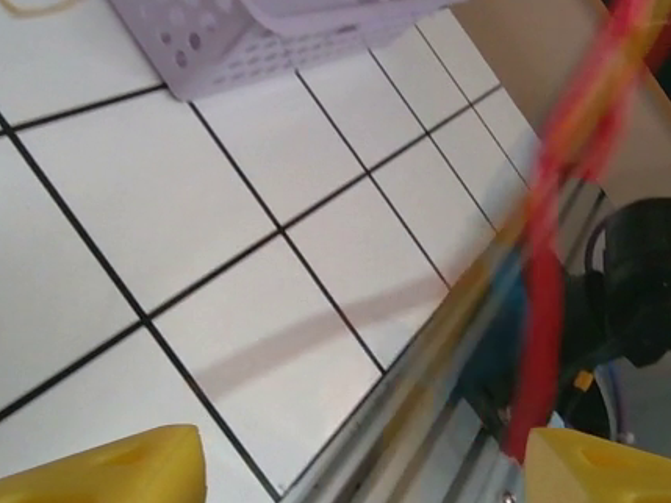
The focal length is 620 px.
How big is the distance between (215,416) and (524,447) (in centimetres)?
21.3

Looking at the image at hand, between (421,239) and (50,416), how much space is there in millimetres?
264

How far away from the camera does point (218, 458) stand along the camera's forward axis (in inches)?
10.46

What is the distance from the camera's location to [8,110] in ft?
0.89

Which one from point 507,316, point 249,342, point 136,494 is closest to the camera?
point 136,494

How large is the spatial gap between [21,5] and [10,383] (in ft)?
0.60

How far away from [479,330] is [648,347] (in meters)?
0.11

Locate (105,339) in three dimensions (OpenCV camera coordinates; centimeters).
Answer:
(-9.4, 3.6, 25.6)

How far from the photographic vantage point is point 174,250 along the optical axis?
0.29 m

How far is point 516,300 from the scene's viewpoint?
469 mm

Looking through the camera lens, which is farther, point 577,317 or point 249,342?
point 577,317

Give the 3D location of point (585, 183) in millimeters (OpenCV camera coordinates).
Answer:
(277, -75, 672)

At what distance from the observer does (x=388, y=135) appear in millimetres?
456

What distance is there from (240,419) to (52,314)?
0.300 feet

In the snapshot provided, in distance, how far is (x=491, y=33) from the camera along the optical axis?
2.233 ft

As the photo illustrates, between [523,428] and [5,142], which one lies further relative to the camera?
[523,428]

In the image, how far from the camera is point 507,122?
60.4 centimetres

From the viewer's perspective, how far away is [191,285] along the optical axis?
293 mm

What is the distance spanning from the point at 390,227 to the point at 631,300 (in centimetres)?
15.4

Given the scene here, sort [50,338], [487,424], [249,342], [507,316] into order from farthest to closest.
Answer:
1. [507,316]
2. [487,424]
3. [249,342]
4. [50,338]

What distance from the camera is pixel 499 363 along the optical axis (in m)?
0.42

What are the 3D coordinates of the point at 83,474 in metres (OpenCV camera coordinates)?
(-0.031, 0.027, 0.077)
